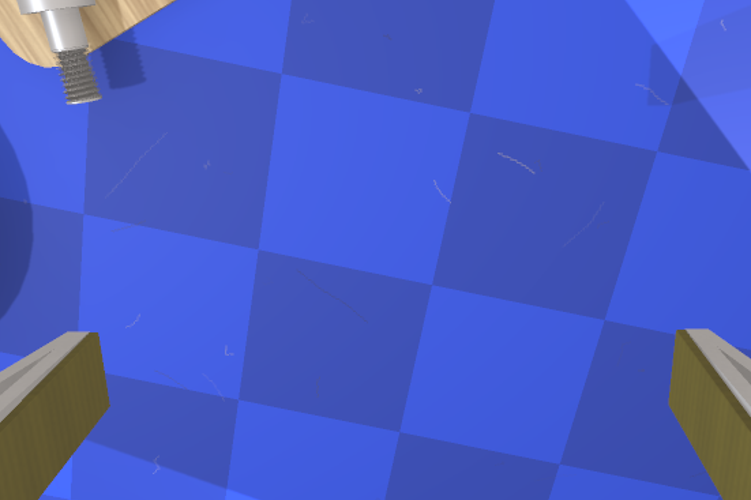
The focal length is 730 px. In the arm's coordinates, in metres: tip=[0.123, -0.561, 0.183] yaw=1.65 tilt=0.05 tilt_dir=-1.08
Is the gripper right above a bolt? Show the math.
Bolt: pixel (63, 26)
Where the gripper would land: (424, 175)
Gap right in the picture ≈ -0.096 m
Gap up in the picture ≈ 0.046 m
Picture right, in the arm's axes = (cos(yaw), sin(yaw)) = (cos(1.65), sin(1.65)) = (-0.079, 0.997)
Picture up, in the arm's axes = (-sin(yaw), cos(yaw)) = (-0.997, -0.079)
Move = gap right × picture right + gap up × picture up = -0.096 × (-0.079, 0.997) + 0.046 × (-0.997, -0.079) = (-0.038, -0.099) m
Target = tip + move = (0.123, -0.561) + (-0.038, -0.099) = (0.085, -0.660) m
Length of the move = √((-0.038)² + (-0.099)²) = 0.106 m
Lined up (within 0.02 m)? 0.106 ≥ 0.02, so no
